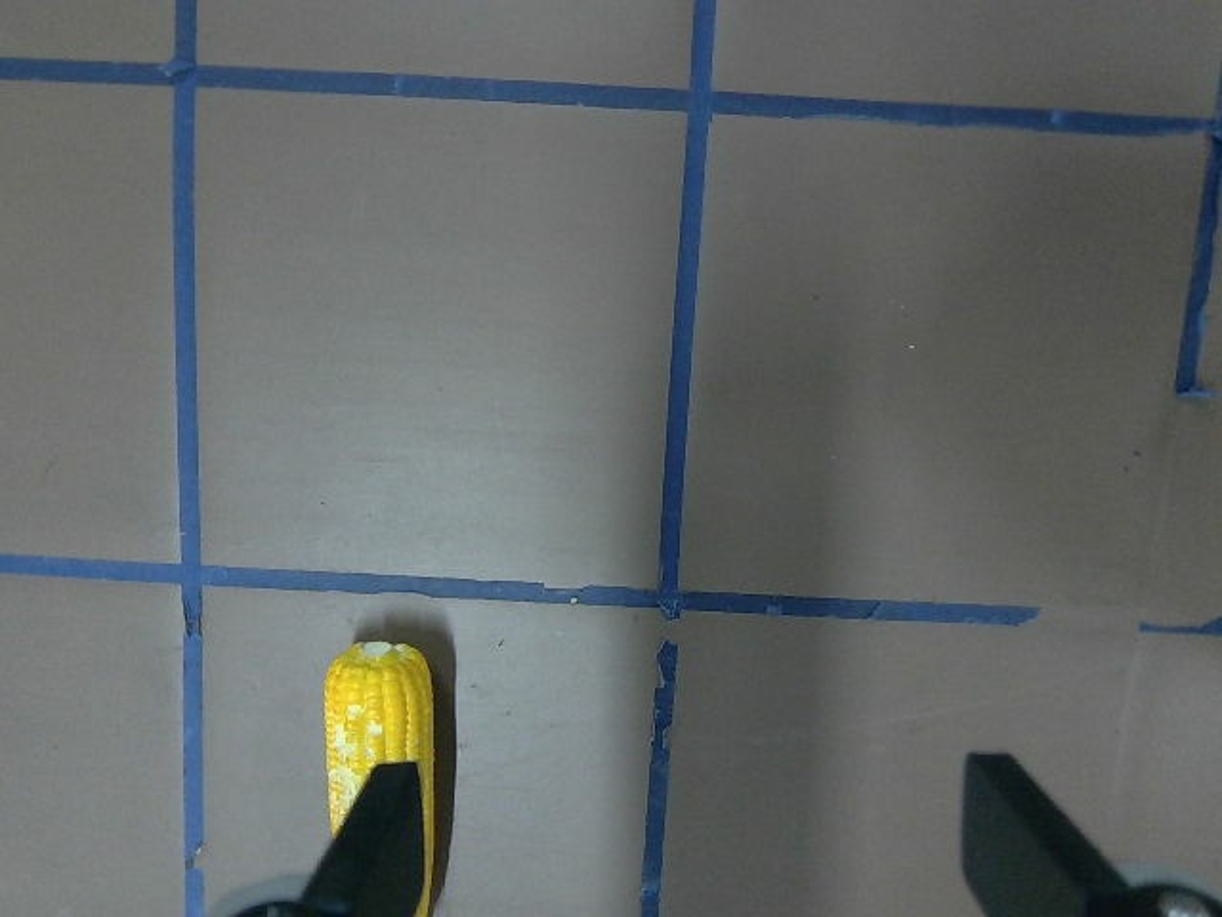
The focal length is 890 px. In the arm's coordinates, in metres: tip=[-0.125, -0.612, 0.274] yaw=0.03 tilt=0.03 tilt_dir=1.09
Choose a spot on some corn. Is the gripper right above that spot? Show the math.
Corn: pixel (379, 686)
Going straight down, the gripper lands at: (638, 527)
Gap right in the image ≈ -0.120 m
Gap up in the image ≈ -0.063 m
Image right, in the arm's axes = (cos(yaw), sin(yaw)) = (cos(0.03), sin(0.03)) = (1.000, 0.030)
Image up, in the arm's axes = (-sin(yaw), cos(yaw)) = (-0.030, 1.000)
Move = gap right × image right + gap up × image up = -0.120 × (1.000, 0.030) + (-0.063) × (-0.030, 1.000) = (-0.118, -0.067) m
Target = tip + move = (-0.125, -0.612) + (-0.118, -0.067) = (-0.243, -0.679) m
Distance to move = √((-0.118)² + (-0.067)²) = 0.136 m
Lined up (within 0.02 m)? 0.136 ≥ 0.02, so no
